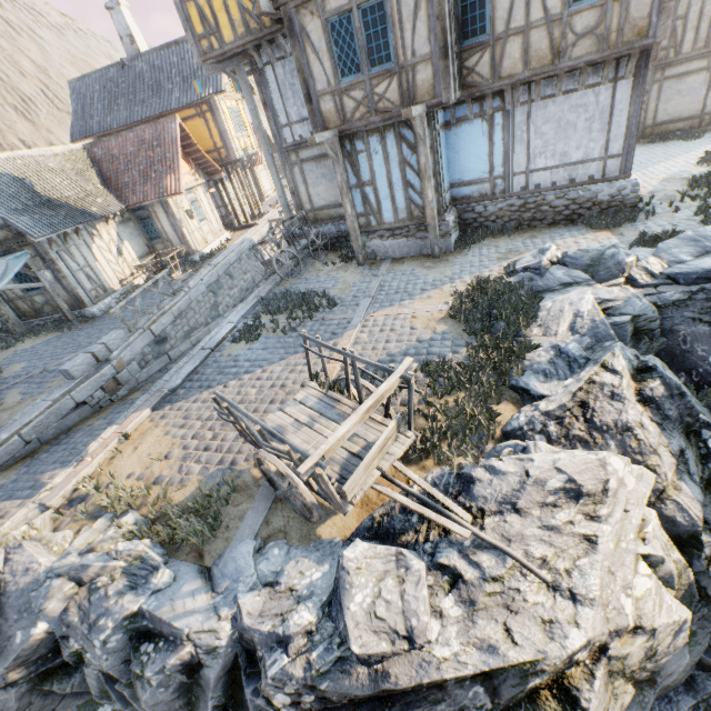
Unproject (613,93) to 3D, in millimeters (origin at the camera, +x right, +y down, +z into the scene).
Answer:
(6692, -6779, 9211)

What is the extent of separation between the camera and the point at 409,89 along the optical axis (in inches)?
363

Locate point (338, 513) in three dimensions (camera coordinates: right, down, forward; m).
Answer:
(-0.23, 2.12, 4.77)

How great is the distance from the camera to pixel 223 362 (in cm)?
903

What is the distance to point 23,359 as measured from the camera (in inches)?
508

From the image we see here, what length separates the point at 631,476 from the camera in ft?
13.5

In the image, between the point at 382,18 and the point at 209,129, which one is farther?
the point at 209,129

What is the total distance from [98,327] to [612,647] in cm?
1679

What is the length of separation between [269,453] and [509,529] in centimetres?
278

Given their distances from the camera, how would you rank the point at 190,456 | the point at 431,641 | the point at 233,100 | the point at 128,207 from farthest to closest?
the point at 233,100 > the point at 128,207 > the point at 190,456 > the point at 431,641

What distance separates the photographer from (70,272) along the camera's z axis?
47.6 ft

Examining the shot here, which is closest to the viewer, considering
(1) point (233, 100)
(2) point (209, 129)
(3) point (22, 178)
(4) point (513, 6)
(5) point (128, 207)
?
(4) point (513, 6)

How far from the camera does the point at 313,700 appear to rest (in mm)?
3350

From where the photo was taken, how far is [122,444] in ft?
23.6

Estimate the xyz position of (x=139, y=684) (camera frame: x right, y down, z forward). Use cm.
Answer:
(-240, 366, 395)

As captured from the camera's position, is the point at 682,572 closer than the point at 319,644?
No

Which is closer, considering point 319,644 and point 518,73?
point 319,644

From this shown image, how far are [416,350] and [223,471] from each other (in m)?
4.29

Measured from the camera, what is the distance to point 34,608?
174 inches

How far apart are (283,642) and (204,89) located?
24.2 m

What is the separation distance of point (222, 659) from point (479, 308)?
23.7ft

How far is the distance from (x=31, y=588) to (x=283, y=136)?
46.2ft

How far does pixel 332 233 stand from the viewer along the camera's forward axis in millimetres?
14656
